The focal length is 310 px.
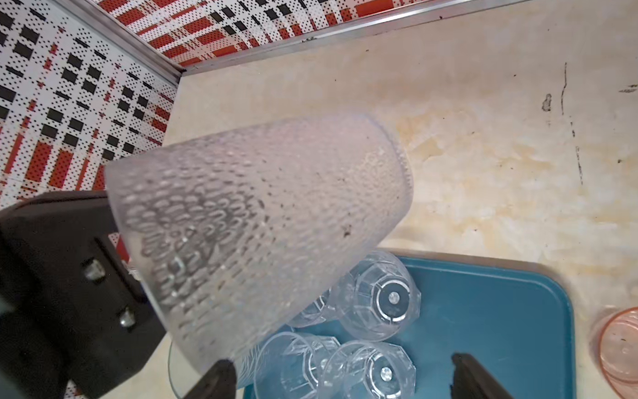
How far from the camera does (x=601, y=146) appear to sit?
32.2cm

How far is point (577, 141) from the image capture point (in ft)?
1.10

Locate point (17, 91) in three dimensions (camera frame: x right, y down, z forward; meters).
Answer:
(-0.528, -0.176, 0.585)

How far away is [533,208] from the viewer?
33.7cm

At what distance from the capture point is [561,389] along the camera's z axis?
278 mm

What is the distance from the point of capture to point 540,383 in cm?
28.7

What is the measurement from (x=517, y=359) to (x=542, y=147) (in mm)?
225

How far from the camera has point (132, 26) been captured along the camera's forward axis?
67.5 cm

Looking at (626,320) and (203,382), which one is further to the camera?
(626,320)

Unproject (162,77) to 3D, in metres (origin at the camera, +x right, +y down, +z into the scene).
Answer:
(-0.380, -0.278, 0.793)

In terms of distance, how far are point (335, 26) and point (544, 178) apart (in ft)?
1.44

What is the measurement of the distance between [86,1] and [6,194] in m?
0.36

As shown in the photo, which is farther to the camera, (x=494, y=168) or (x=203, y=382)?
(x=494, y=168)

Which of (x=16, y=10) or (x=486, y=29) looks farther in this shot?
(x=16, y=10)

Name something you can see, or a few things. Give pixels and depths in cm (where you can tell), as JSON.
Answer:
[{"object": "worktop", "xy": [515, 151], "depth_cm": 36.3}, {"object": "dimpled glass", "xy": [259, 233]}]

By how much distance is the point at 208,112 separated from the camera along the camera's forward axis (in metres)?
0.68

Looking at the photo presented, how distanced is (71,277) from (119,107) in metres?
0.74

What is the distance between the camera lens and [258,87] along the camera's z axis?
2.059 ft
